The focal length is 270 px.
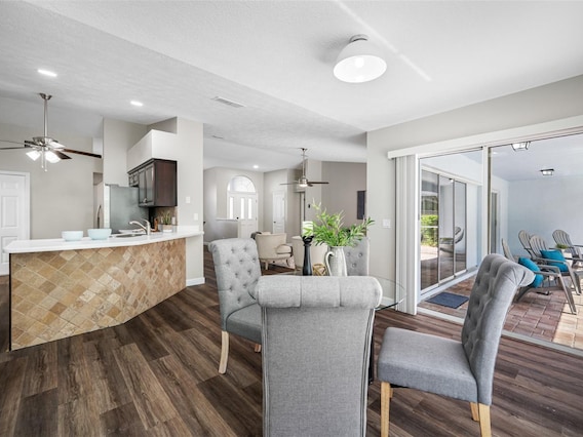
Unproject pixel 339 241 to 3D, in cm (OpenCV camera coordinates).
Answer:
(34, 16, 190)

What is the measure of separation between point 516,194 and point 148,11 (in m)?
3.89

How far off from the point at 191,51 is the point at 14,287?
2.63m

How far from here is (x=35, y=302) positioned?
2.70 metres

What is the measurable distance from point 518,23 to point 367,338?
7.64 feet

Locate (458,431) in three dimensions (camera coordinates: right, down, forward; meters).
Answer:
(0.98, 1.25, 1.56)

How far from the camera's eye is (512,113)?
276 centimetres

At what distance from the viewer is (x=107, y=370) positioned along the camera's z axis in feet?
7.36

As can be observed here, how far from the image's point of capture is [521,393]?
6.15ft

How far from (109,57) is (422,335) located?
3.42 m

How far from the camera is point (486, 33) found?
1.93 meters

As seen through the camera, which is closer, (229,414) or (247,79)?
(229,414)

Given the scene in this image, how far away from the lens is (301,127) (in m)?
4.41

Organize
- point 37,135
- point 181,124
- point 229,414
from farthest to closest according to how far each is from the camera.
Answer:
point 37,135
point 181,124
point 229,414

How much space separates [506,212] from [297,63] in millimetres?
2839

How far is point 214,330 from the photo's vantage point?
2963mm

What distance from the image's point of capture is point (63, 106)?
396 cm

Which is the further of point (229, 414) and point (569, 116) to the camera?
point (569, 116)

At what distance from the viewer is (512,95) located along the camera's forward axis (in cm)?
276

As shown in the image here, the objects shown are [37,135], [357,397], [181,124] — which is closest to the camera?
[357,397]

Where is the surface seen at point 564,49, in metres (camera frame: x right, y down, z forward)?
(2.15, -1.33, 2.05)

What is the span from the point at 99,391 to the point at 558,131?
14.5 ft

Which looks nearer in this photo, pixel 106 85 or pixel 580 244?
pixel 580 244
